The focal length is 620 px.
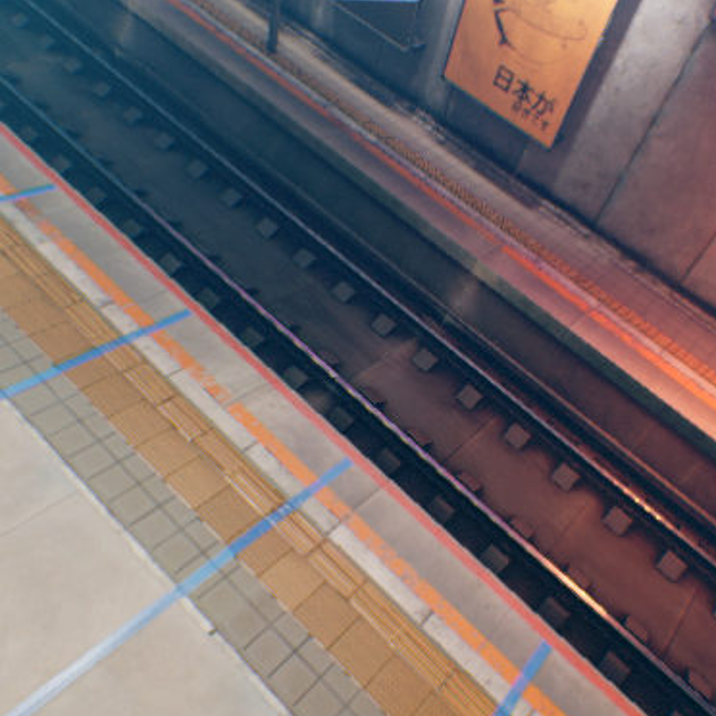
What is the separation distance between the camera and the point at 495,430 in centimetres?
977

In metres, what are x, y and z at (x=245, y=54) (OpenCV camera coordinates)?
(-2.25, -6.38, 13.83)

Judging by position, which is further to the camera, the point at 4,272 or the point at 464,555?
the point at 4,272

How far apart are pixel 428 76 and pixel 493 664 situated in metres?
11.5

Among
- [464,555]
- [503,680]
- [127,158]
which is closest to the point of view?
[503,680]

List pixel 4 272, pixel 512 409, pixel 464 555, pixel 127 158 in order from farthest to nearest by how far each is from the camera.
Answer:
1. pixel 127 158
2. pixel 512 409
3. pixel 4 272
4. pixel 464 555

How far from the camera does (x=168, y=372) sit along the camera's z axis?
25.8 ft

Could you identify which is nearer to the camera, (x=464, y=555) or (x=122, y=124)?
(x=464, y=555)

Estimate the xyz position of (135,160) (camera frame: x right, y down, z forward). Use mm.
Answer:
(-4086, -3707, 12630)

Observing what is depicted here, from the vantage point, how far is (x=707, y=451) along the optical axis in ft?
29.5

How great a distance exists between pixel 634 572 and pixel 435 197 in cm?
746

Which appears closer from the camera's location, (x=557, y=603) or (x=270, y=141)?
(x=557, y=603)

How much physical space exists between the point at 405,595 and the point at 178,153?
1016 centimetres

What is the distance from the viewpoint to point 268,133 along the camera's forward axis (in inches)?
518

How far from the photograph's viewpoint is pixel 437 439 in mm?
9445

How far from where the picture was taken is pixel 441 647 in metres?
6.12

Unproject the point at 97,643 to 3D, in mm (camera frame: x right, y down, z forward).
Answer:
(-2235, 2528, 5705)

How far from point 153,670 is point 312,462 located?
263 centimetres

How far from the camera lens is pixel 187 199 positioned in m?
12.2

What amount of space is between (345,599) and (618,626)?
150 inches

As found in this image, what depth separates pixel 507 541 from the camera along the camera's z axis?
27.1 ft

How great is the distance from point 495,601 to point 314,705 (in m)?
2.18

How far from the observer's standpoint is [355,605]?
20.6 ft
